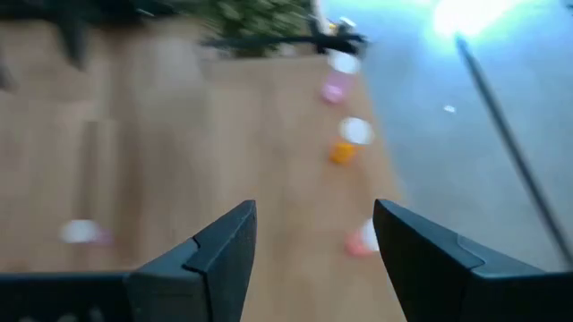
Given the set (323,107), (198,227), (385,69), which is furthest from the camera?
(385,69)

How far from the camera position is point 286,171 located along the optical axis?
0.312 metres

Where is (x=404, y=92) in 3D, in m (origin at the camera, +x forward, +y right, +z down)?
(1.558, 0.604, -0.375)

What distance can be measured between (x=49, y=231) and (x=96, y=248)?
0.225 feet

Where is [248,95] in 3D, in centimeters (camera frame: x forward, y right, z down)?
(34.1, -5.2, -7.9)

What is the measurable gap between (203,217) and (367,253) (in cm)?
24.9

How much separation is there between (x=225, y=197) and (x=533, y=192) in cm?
170.7

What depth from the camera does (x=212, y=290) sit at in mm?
63

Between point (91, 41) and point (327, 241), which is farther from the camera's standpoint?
point (91, 41)

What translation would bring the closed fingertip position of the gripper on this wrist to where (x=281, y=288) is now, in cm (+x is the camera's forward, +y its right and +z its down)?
(15.7, -2.0, 9.8)

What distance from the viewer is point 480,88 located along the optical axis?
1.641 m

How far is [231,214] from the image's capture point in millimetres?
92

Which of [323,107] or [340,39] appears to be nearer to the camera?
[323,107]

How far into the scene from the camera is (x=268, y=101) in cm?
34.2

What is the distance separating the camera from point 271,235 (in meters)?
0.283

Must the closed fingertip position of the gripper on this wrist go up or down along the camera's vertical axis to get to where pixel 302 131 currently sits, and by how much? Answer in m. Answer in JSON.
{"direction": "up", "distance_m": 0.053}

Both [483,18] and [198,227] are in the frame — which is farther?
[483,18]

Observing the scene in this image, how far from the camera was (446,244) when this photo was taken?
69 millimetres

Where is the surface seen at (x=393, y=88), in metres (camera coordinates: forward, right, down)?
(1.564, 0.547, -0.401)

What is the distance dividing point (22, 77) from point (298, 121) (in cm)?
48.2

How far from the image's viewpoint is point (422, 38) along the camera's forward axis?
173.5 centimetres

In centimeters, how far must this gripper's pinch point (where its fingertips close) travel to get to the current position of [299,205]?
19.2

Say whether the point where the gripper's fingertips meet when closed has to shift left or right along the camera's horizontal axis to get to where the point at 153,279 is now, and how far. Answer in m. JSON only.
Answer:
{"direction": "left", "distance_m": 0.031}

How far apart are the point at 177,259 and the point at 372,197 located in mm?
274

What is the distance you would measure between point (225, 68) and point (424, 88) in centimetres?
150.7

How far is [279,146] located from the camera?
322mm

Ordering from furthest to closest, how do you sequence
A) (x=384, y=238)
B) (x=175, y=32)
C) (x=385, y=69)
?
(x=385, y=69)
(x=175, y=32)
(x=384, y=238)
